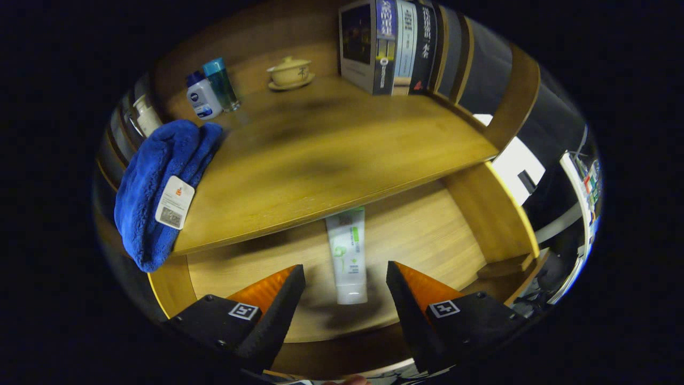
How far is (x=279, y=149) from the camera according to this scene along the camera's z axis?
0.576 feet

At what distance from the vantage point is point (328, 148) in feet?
0.56

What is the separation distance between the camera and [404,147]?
0.17 m

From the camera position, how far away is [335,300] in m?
0.18

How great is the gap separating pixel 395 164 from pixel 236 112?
0.35 m

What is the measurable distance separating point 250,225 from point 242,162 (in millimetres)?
94

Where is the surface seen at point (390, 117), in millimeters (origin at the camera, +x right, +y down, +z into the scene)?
(59, -119, 207)

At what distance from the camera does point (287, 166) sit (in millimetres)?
159

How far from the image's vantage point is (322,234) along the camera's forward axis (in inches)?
8.75

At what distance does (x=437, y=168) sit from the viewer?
150 mm

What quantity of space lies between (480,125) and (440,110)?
0.252 feet

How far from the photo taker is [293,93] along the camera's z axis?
291 mm

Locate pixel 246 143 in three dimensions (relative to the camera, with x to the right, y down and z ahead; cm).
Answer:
(-13.3, -7.7, 18.9)

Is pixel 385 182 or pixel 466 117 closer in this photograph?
pixel 385 182

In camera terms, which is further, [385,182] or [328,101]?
[328,101]

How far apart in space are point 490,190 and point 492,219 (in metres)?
0.05

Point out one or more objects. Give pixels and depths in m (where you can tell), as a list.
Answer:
- drawer (427, 230)
- lid (288, 63)
- counter (331, 155): 0.164 m
- pale bottle (146, 116)
- clear teal bottle (221, 84)
- blue cap (194, 78)

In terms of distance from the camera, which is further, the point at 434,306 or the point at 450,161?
the point at 450,161
